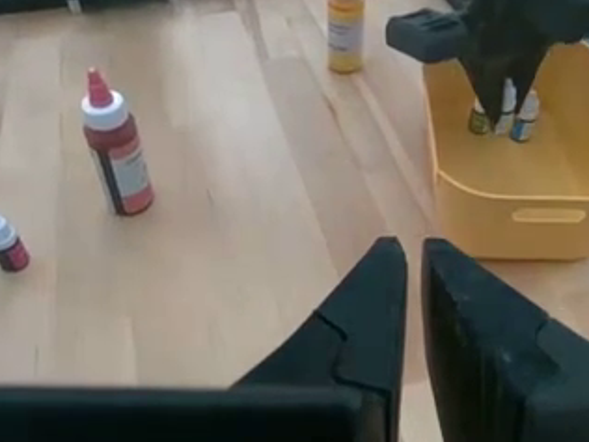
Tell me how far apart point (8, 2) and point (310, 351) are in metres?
0.737

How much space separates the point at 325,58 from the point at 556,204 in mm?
318

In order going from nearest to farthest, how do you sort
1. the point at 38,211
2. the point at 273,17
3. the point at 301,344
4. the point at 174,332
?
the point at 301,344
the point at 174,332
the point at 38,211
the point at 273,17

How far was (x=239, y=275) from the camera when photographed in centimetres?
43.3

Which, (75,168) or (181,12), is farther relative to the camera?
(181,12)

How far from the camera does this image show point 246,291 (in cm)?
42.4

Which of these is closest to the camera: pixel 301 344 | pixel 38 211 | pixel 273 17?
pixel 301 344

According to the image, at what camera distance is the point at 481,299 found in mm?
80

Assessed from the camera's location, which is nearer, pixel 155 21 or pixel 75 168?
pixel 75 168

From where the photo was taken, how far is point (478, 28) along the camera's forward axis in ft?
1.274

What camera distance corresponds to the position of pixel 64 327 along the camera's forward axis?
1.347 ft

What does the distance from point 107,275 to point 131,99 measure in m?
0.207

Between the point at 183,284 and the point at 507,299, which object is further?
the point at 183,284

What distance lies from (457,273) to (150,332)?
343mm

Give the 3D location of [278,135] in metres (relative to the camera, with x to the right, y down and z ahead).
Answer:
(-0.013, -0.076, 0.536)

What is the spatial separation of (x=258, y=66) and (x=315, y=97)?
0.080m

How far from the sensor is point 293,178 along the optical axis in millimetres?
498

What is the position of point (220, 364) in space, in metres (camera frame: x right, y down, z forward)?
(-0.044, 0.088, 0.388)

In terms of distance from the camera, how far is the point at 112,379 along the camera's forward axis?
1.258 ft

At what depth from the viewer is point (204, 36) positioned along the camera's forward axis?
65.1cm

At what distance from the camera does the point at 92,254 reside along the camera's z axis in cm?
45.1

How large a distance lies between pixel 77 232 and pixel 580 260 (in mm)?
372

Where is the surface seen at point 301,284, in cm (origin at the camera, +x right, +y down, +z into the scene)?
(0.6, 4.3, 42.6)
